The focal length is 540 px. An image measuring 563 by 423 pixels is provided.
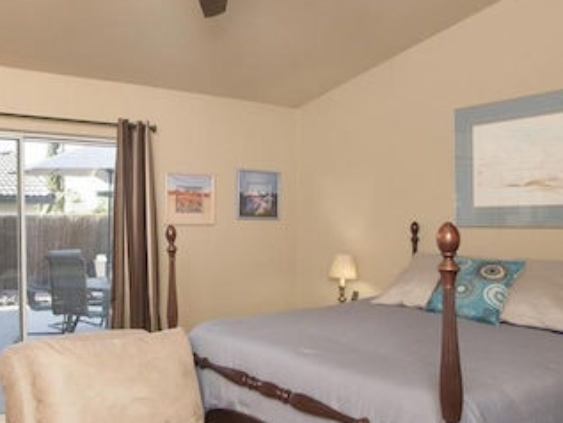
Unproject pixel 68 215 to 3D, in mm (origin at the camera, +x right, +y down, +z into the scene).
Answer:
(-1527, 30, 3643)

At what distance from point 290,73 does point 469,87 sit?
4.03ft

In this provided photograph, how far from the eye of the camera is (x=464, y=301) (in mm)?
3147

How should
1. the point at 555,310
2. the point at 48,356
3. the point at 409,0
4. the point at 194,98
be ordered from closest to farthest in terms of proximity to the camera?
the point at 48,356 < the point at 555,310 < the point at 409,0 < the point at 194,98

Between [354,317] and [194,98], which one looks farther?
[194,98]

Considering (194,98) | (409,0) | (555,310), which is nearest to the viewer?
(555,310)

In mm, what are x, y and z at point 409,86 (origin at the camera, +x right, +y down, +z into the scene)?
(878, -901, 4180)

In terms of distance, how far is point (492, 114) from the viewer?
3.77 metres

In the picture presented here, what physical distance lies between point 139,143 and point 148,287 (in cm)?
105

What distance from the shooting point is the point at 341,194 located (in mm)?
4621

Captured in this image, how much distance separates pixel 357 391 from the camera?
6.21 feet

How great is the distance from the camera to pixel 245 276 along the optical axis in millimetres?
4601

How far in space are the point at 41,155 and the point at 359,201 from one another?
248cm

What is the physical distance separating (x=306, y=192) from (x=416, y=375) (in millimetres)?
3079

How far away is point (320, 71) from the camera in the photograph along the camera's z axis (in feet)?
14.1

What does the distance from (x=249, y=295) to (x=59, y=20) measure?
268cm

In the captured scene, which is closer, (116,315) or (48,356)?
(48,356)

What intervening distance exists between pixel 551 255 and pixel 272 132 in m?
2.30

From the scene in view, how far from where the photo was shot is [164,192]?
405 centimetres

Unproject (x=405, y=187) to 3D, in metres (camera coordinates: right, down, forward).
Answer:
(0.87, -0.17, 4.22)

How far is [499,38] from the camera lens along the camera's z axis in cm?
373

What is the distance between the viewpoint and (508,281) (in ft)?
10.3

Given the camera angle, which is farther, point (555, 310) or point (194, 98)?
point (194, 98)
